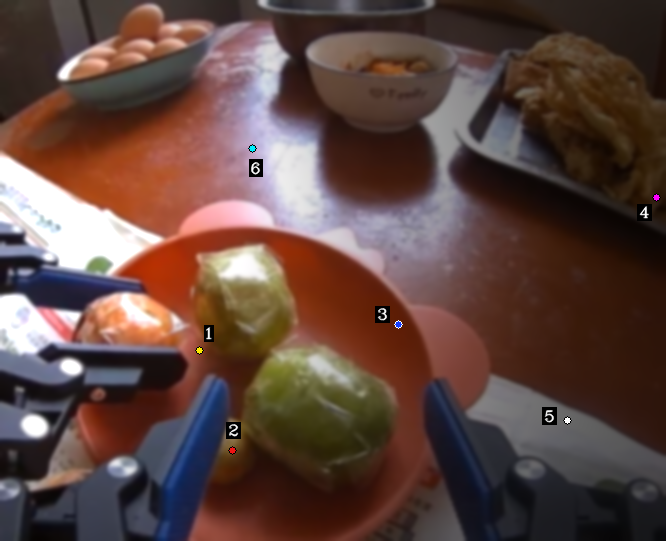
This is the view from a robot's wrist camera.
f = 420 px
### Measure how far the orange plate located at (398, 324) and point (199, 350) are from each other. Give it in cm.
8.7 centimeters.

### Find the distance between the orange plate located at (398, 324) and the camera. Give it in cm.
16.3 centimeters.

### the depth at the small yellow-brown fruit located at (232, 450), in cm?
13.0 centimeters.

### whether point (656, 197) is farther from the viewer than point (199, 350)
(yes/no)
Yes.

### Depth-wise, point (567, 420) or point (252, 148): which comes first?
Point (567, 420).

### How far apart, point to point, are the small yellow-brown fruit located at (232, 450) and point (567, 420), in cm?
13.5 centimeters.

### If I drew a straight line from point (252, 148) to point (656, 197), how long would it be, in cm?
29.9 centimeters.

